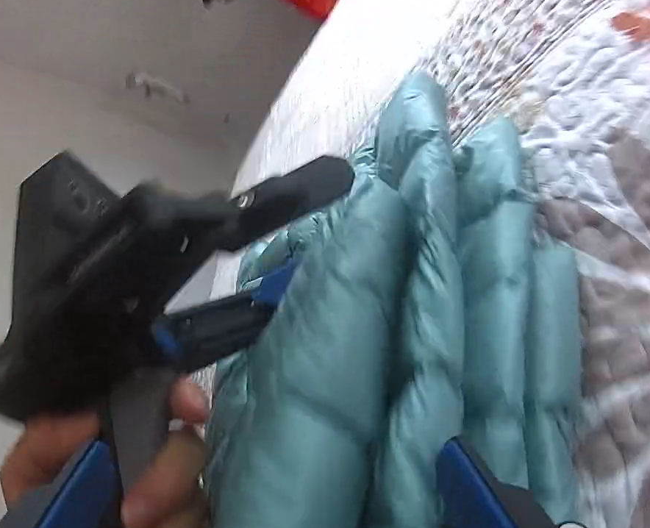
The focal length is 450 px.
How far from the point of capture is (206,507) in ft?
0.491

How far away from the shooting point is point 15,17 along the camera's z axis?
150.0 centimetres

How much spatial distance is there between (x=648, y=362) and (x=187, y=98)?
202.3 centimetres

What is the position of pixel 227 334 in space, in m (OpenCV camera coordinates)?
(-0.046, 0.033, 0.207)

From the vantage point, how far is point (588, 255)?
20.6cm

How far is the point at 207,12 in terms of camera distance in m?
1.609

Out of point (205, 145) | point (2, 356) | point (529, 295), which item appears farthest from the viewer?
point (205, 145)

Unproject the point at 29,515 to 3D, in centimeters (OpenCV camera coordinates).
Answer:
(-6.0, 5.0, 6.7)

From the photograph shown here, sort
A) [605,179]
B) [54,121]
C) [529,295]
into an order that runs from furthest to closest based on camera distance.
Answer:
[54,121]
[605,179]
[529,295]

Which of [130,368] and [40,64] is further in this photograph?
[40,64]

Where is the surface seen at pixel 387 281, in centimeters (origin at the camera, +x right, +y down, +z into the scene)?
(2.1, 0.6, 15.1)

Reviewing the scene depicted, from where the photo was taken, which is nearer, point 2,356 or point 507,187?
point 2,356

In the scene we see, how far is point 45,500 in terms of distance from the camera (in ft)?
0.239

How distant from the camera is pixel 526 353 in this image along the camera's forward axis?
167mm

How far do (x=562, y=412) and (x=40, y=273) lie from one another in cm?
21.0

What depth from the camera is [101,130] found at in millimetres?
1797

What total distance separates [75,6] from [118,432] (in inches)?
81.93

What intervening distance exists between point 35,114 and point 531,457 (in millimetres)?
2166

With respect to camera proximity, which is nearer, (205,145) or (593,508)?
(593,508)

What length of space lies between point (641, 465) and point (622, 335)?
0.196 feet

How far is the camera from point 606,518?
138 mm

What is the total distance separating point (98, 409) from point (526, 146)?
0.952 ft

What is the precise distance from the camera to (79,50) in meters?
1.692
